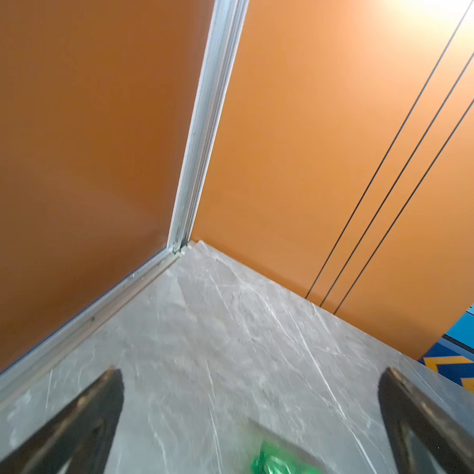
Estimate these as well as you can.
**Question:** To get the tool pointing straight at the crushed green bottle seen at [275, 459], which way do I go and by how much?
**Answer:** 1.1 inches right, 9.5 inches down

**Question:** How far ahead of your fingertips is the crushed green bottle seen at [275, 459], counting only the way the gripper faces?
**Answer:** about 3.5 inches

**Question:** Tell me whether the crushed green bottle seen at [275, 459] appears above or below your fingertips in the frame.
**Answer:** below

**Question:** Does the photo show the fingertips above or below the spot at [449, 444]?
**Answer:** above

